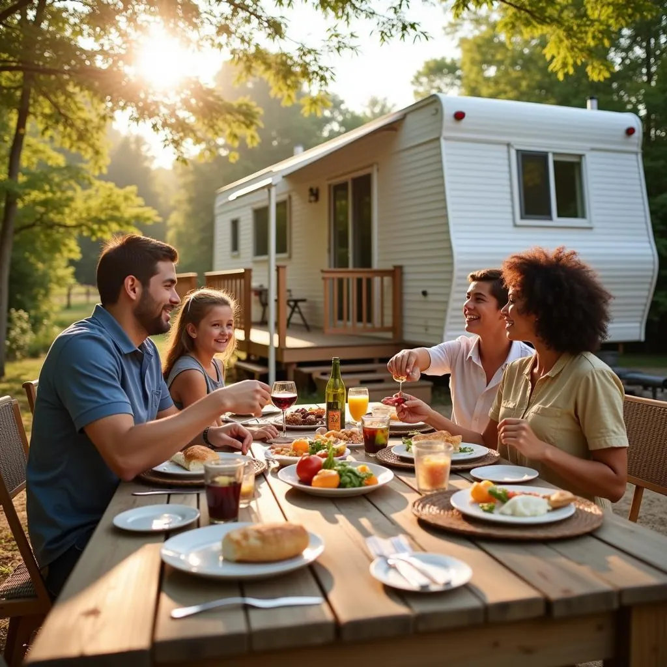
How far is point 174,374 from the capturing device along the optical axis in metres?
3.31

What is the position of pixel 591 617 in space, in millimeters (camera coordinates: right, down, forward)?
(518, 569, 1428)

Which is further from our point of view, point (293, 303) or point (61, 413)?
point (293, 303)

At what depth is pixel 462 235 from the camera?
877 cm

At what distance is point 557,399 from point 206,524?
1271 mm

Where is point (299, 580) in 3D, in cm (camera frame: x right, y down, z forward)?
(-7, 50, 144)

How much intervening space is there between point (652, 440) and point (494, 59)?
2028 cm

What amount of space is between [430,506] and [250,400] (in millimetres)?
641

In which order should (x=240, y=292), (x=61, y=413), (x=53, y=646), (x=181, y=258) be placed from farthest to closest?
(x=181, y=258), (x=240, y=292), (x=61, y=413), (x=53, y=646)

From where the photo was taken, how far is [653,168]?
15078 millimetres

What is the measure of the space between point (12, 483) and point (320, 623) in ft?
5.82

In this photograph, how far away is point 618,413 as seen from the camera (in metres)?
2.29

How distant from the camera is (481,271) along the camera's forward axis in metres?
3.62

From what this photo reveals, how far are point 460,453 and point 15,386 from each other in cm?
1061

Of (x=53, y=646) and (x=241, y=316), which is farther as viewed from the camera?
(x=241, y=316)

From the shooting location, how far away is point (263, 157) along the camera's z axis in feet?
120

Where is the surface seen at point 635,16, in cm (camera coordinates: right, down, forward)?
(324, -341, 765)

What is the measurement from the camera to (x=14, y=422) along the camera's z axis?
2.78 meters

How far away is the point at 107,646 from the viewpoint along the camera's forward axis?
3.88ft

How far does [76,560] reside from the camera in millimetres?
2154

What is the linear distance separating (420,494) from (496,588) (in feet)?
2.32

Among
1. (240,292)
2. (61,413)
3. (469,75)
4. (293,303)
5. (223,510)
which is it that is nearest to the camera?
(223,510)

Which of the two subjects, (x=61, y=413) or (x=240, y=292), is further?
(x=240, y=292)
